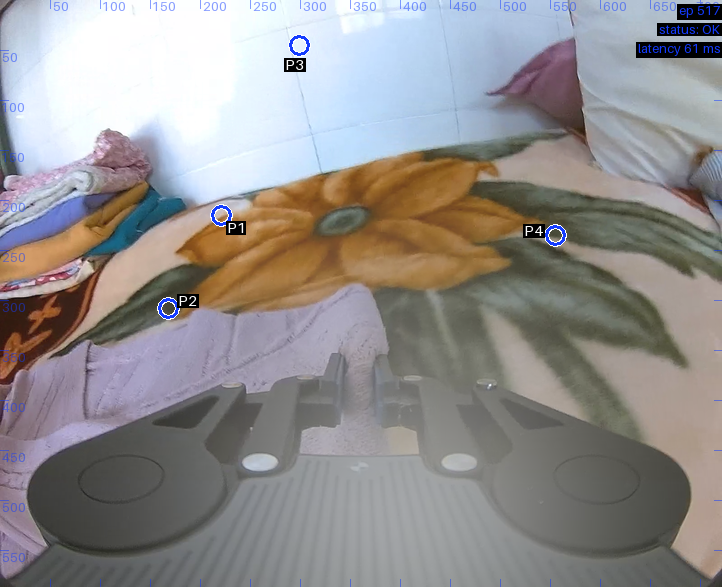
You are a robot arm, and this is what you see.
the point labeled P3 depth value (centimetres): 56
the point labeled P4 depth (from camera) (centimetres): 29
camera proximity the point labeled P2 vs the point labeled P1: point labeled P2
